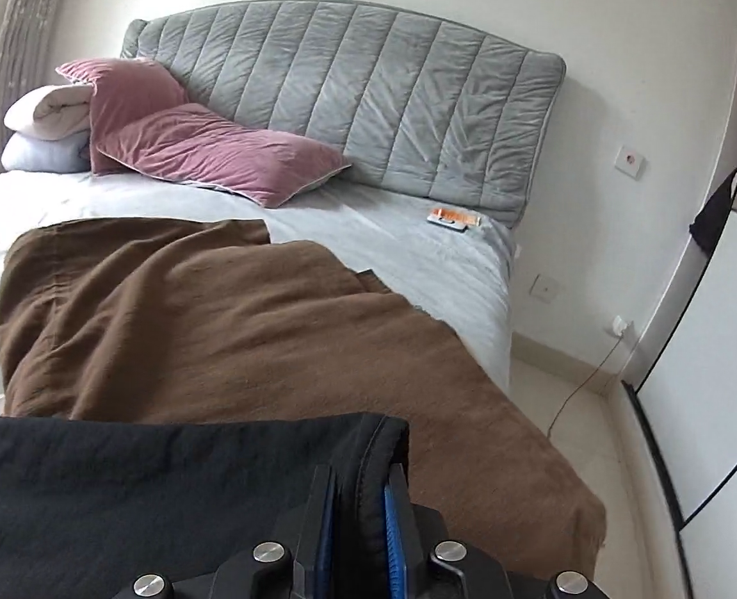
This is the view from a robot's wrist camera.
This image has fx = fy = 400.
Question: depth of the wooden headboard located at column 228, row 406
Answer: Not visible

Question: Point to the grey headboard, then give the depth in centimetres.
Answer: column 392, row 98, 105.6 centimetres

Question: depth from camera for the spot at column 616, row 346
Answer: 122.4 centimetres

